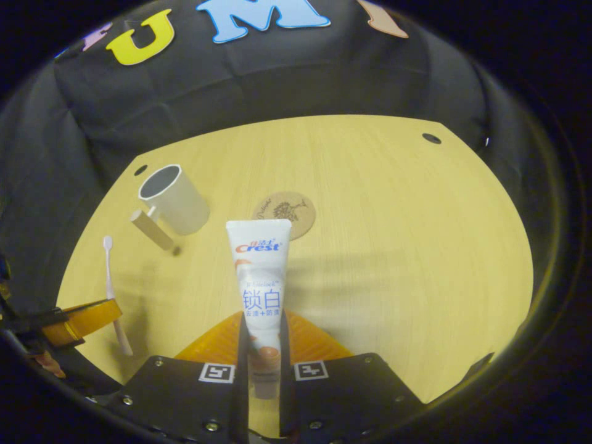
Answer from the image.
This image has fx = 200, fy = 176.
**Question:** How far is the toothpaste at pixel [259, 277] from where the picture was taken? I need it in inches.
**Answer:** About 4.4 inches.

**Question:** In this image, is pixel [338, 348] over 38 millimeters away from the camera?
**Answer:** Yes.

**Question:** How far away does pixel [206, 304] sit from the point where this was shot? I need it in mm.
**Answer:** About 201 millimeters.

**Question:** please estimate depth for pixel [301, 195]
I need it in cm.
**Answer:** About 30.0 centimeters.

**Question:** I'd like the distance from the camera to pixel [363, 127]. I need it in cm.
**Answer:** About 44.2 centimeters.

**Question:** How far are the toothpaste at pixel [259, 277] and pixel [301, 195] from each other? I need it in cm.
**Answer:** About 20.7 centimeters.

